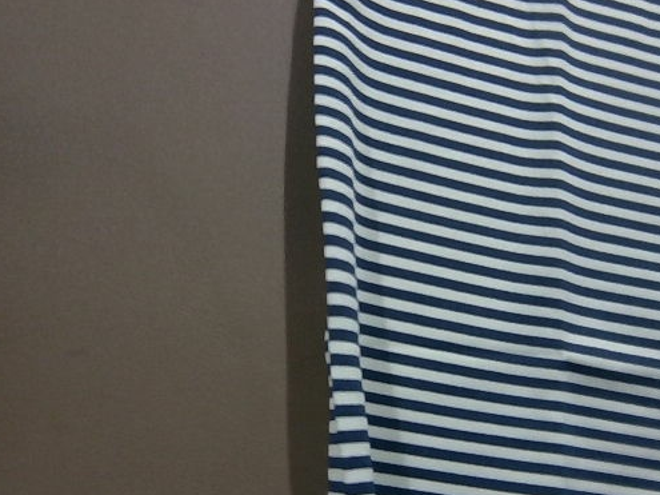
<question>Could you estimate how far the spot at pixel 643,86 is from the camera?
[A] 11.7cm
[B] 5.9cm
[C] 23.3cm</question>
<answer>C</answer>
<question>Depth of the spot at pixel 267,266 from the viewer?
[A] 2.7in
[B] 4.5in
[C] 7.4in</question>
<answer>C</answer>
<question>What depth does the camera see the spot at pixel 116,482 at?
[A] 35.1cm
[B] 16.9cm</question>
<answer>B</answer>
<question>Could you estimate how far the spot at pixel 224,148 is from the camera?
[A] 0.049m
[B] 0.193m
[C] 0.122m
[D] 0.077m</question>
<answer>B</answer>
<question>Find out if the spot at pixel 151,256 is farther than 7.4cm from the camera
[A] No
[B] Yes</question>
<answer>B</answer>
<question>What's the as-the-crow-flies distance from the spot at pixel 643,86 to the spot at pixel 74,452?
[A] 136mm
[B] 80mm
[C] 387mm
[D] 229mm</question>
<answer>D</answer>
